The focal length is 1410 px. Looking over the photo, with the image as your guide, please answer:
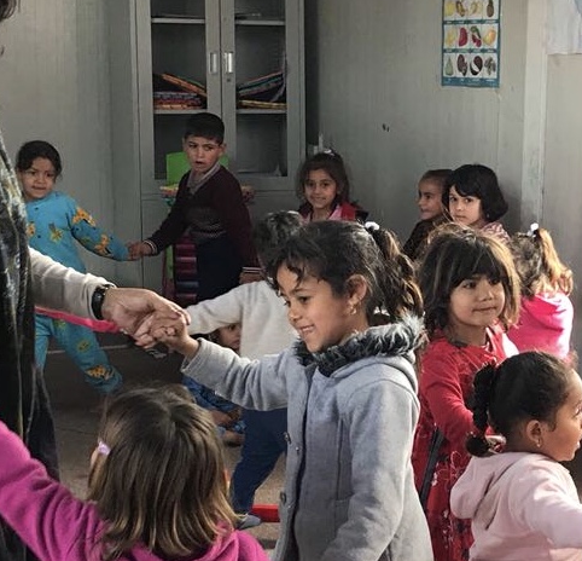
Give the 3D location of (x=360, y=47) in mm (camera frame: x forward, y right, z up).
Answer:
(6847, 337, 1117)

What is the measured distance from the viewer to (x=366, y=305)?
224 centimetres

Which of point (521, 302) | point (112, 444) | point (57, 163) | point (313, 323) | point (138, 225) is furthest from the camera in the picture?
point (138, 225)

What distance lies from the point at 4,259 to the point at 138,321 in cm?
26

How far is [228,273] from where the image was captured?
5.78 metres

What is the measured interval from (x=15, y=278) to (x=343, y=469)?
1.89ft

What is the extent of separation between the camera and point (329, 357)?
2163mm

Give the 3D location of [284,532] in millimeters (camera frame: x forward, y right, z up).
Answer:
(2232, -11, -401)

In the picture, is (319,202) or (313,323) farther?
(319,202)

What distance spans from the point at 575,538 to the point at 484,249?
854 mm

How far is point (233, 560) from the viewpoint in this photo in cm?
180

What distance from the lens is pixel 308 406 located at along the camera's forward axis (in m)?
2.20

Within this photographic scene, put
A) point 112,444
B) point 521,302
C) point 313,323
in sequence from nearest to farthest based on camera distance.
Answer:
point 112,444 < point 313,323 < point 521,302

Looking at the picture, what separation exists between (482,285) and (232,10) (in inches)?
175

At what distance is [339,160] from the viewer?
5.74 metres

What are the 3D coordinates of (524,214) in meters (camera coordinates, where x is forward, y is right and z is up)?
(5.66, 0.94, 0.26)

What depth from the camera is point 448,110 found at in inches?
242

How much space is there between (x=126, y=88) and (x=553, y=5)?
241 cm

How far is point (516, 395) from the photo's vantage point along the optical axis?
2.30 metres

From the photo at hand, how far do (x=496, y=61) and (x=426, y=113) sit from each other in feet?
2.06

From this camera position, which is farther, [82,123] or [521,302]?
[82,123]

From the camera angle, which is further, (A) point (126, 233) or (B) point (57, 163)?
(A) point (126, 233)

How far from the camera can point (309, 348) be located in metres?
2.25
